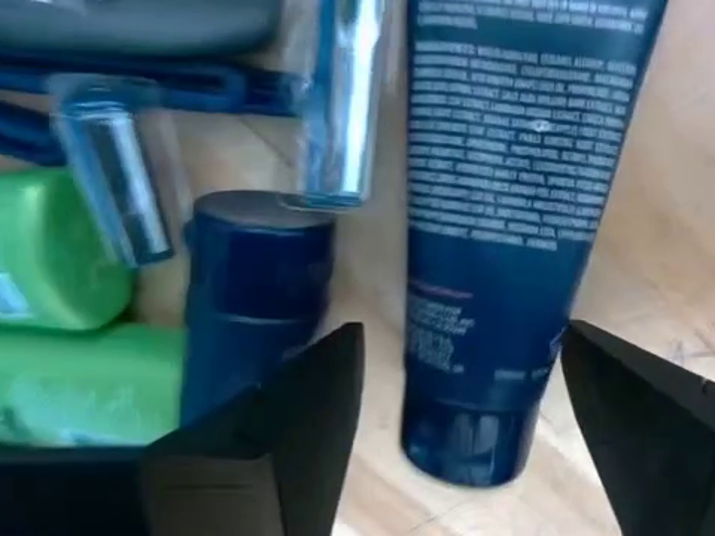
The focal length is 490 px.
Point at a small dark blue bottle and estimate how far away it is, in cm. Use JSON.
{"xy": [245, 298], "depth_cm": 9.2}
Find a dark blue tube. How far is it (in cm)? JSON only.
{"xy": [513, 224], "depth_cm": 8.4}
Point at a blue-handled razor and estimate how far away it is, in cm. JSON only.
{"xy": [6, 125], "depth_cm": 10.5}
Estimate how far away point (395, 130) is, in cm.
9.9
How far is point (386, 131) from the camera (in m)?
0.10
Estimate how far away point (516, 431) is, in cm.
9.8
